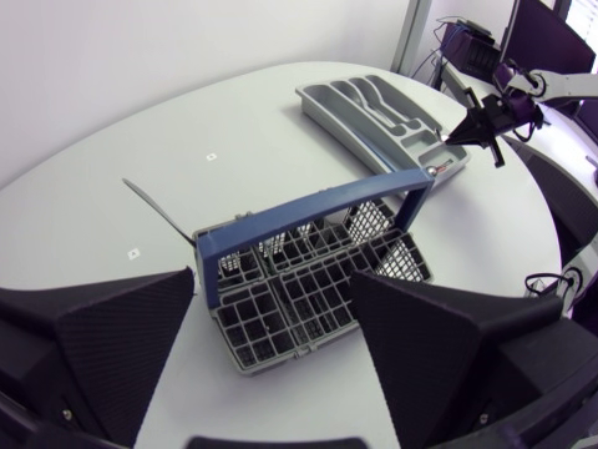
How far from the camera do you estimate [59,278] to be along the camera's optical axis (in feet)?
1.051

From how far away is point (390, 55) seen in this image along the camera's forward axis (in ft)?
3.830

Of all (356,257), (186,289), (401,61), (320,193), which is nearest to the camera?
(186,289)

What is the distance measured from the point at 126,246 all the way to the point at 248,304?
0.855ft

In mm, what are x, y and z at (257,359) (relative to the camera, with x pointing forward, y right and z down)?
(215, -33, 113)

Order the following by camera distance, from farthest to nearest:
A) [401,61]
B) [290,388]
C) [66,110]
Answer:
[401,61], [66,110], [290,388]

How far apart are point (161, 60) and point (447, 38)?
1314 mm

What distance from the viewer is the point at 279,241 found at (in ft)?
0.925

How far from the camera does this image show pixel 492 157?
650 mm

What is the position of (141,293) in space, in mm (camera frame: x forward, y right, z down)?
(66, -42, 19)

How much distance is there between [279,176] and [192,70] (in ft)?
1.335

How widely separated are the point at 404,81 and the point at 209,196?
0.772 meters

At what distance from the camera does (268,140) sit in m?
0.552

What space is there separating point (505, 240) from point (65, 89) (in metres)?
0.995

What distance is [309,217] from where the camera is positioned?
0.182m

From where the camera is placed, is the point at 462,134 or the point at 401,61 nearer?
the point at 462,134

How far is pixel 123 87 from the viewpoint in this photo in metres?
0.511

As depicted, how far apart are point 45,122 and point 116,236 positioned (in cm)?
36.2

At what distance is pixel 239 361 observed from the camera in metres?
0.211

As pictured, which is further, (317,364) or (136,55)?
(136,55)

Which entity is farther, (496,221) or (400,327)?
(496,221)

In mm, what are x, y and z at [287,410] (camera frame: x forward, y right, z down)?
(287, -9, 225)

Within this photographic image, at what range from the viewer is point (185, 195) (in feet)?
1.470
